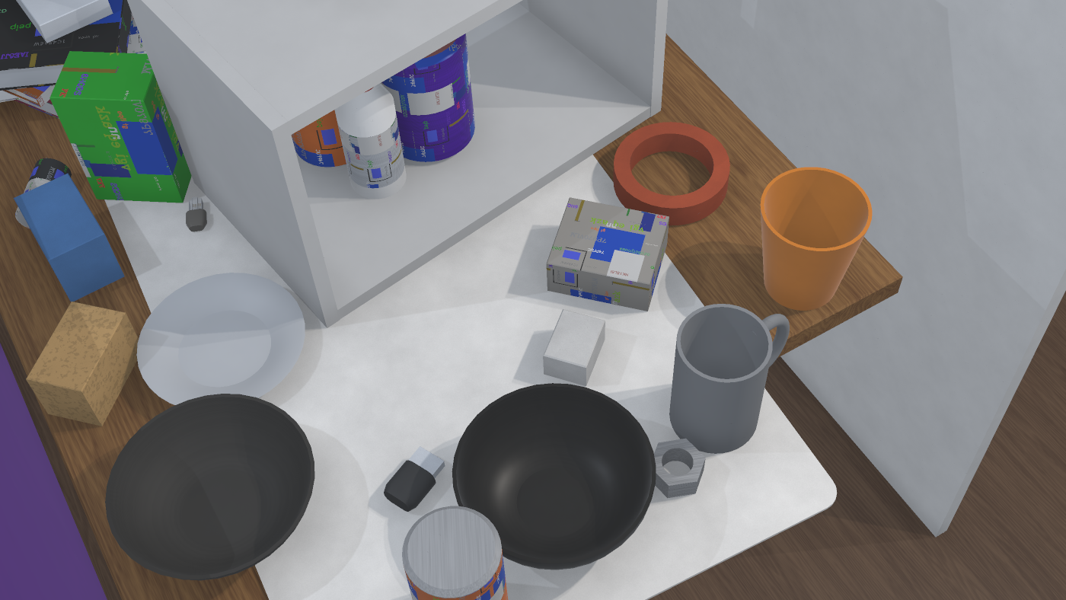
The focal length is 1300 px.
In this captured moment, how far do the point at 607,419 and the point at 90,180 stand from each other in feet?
1.76

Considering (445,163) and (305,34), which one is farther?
(445,163)

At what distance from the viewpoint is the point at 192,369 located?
109.0 centimetres

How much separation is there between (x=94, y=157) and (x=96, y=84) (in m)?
0.08

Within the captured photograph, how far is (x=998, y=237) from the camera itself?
1.38m

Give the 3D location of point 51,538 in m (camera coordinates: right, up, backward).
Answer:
(-0.567, -0.281, -1.530)

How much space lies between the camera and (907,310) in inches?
63.06

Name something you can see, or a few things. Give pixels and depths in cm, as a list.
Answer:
- plug [413, 480]: 100.5 cm

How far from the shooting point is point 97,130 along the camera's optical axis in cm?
113.3

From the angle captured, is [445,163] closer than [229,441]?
No

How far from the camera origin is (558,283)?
111.7 cm

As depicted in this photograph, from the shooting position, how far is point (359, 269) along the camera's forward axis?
113.5 cm

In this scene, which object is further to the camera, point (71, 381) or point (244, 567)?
point (71, 381)

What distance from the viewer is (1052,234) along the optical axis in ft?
4.26

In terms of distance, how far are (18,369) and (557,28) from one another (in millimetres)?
1151

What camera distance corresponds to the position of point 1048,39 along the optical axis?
1.19 meters

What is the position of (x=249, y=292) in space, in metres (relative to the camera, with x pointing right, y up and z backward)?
(-0.246, 0.007, -1.126)

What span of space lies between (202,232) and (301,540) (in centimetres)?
33.3
